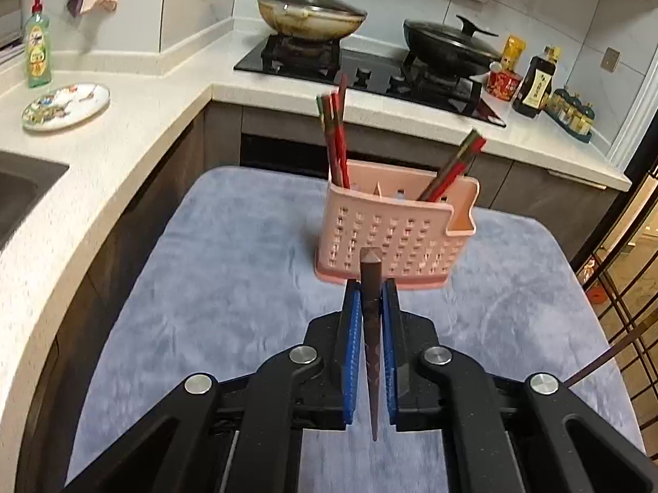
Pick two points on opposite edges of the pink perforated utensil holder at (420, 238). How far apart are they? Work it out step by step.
True size ~ 17.7 cm
Edge pixels: (323, 217), (468, 239)
Size in the image = sqrt((468 - 323)**2 + (239 - 217)**2) = 147 px
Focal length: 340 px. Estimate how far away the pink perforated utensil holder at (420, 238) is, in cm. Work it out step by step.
Depth = focal length * true size / size in the image = 340 * 17.7 / 147 = 40.9 cm
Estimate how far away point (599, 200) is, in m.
1.004
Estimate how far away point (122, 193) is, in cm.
37.4
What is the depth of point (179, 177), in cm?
63.6
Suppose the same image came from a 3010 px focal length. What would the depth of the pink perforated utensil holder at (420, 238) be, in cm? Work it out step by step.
Depth = focal length * true size / size in the image = 3010 * 17.7 / 147 = 362.4 cm
